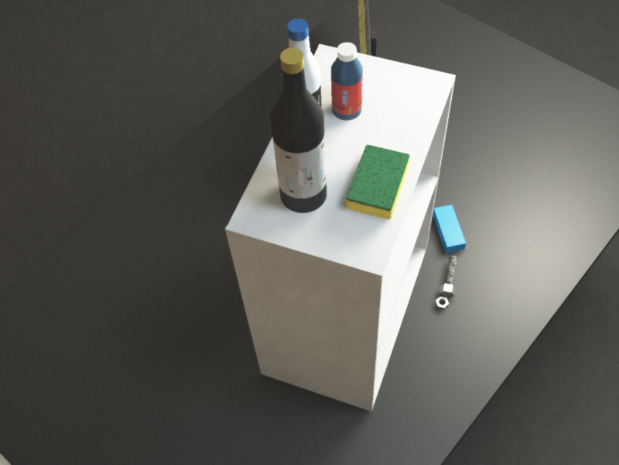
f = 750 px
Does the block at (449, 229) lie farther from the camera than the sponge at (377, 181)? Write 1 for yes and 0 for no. 1
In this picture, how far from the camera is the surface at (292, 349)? Around 1.50 m.
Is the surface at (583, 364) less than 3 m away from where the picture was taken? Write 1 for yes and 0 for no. 1
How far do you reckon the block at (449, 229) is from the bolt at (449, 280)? Around 0.14 m.
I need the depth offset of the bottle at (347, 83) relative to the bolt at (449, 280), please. Around -0.54 m.
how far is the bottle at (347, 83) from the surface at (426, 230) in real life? Around 0.63 m.
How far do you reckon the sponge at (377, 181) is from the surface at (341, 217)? Around 0.08 m.
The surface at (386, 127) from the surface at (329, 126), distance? Around 0.10 m.
